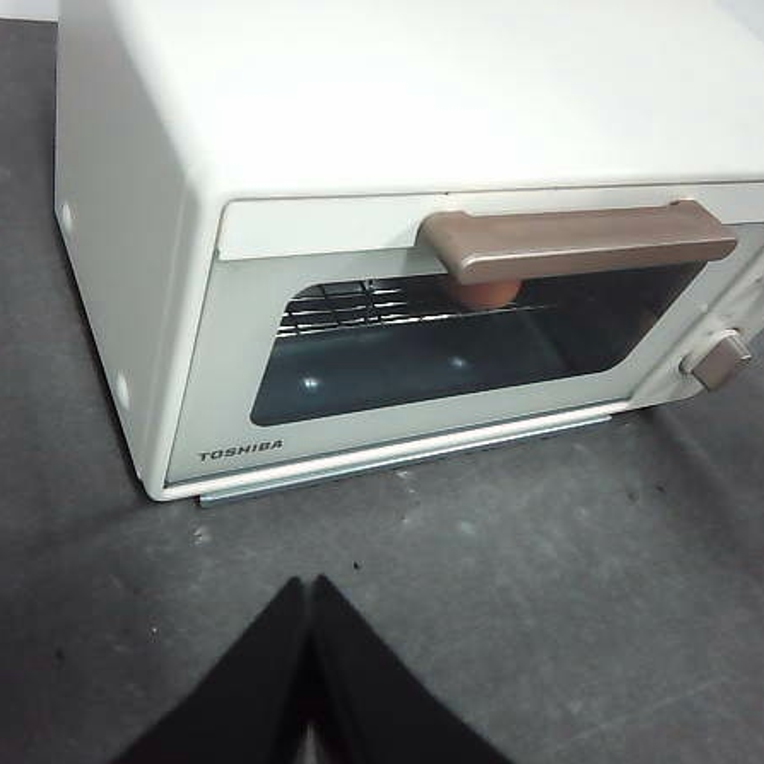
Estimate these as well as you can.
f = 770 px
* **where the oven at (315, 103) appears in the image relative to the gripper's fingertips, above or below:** above
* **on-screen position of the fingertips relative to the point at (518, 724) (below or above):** above
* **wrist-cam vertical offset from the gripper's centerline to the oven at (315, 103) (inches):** up by 3.0
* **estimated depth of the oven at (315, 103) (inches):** 10.3
